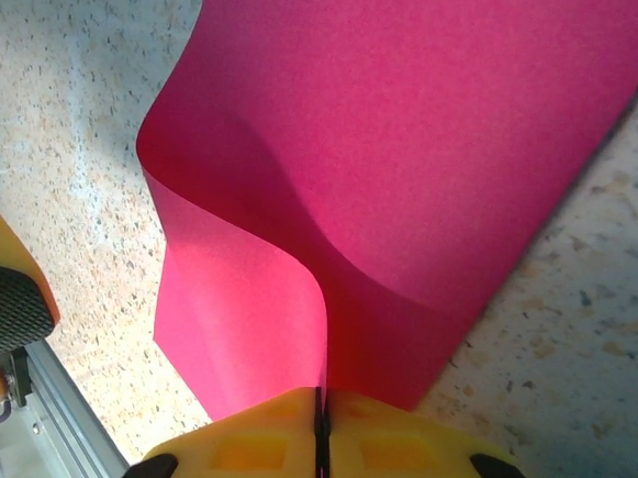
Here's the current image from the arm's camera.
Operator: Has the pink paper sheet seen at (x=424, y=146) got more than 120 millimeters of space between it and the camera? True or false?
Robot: False
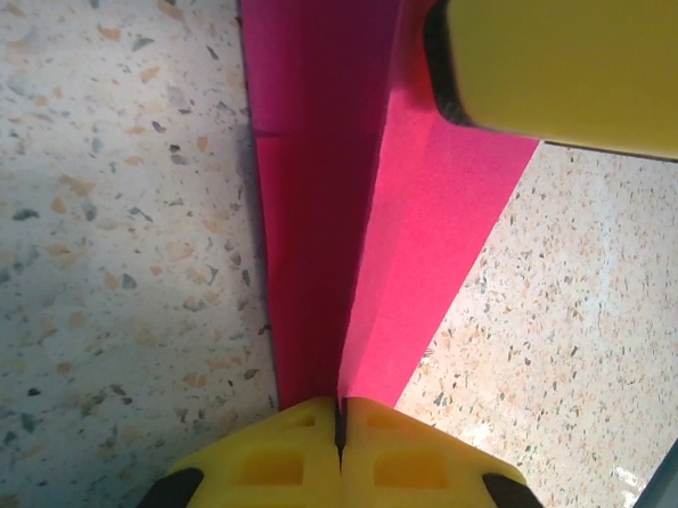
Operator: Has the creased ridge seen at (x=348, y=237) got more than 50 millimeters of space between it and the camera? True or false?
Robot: True
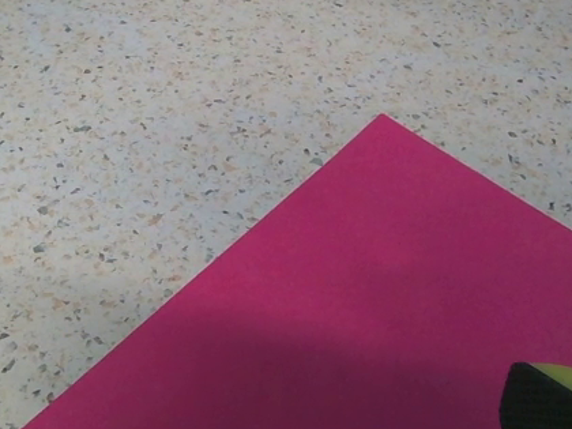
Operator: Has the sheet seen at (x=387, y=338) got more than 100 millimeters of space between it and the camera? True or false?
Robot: True
